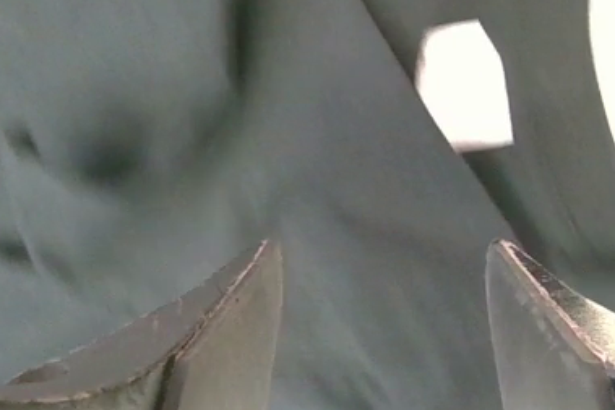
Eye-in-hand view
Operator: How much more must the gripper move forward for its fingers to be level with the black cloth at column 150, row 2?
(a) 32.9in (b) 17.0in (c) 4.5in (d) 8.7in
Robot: c
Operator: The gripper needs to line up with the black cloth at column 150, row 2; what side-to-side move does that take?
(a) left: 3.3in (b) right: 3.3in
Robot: a
